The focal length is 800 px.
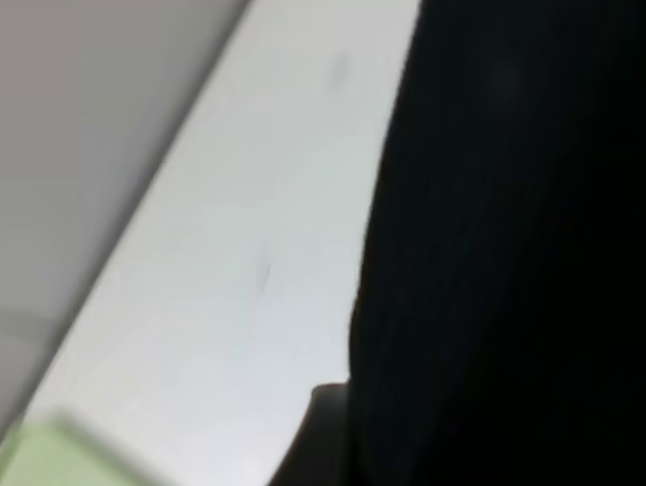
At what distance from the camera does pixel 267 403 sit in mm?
504

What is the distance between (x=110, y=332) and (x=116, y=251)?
2.46 inches

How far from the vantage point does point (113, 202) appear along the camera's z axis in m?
0.60

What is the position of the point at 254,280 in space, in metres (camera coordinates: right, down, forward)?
(-0.046, 0.025, 0.535)

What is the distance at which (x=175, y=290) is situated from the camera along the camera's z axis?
1.862ft

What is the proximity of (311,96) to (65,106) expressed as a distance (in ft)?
0.53

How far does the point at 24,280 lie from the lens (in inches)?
22.48

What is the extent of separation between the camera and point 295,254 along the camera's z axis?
52.5 cm

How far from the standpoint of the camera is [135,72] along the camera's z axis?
552 mm

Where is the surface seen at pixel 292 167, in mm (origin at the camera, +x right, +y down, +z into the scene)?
(-21, -51, 546)

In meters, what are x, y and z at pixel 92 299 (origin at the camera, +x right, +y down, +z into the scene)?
(-0.173, 0.042, 0.608)

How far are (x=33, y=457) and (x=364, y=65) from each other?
36.5 cm

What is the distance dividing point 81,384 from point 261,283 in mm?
163

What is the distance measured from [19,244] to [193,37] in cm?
18.7

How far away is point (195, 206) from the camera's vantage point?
58.2 cm

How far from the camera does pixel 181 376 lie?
1.784 feet

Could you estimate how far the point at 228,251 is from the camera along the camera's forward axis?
1.815ft

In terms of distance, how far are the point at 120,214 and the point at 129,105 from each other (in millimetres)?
92
